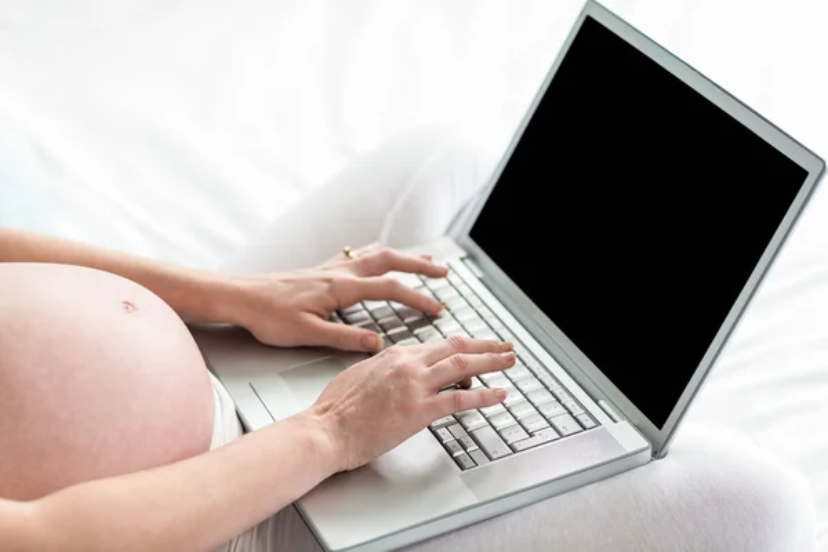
<question>Depth of the laptop screen at (x=634, y=215) from the viewer? [metres]</question>
<answer>1.29</answer>
<question>Quick check: how far is the laptop screen at (x=634, y=215) from the surface at (x=131, y=396)? [metres]</question>
<answer>0.41</answer>
<question>What is the depth value of the laptop keyboard at (x=522, y=381)? [metres]</question>
<answer>1.26</answer>
<question>which is nearer, the surface at (x=131, y=396) or the surface at (x=766, y=413)</question>
<answer>surface at (x=131, y=396)</answer>
<question>Now find how far the laptop keyboard at (x=522, y=381) is from the laptop trackpad at (x=296, y=387). [metres]</question>
<answer>0.17</answer>
<question>Less than 0.7 m between the lens and the laptop trackpad at (x=296, y=387)?</question>
<answer>no</answer>
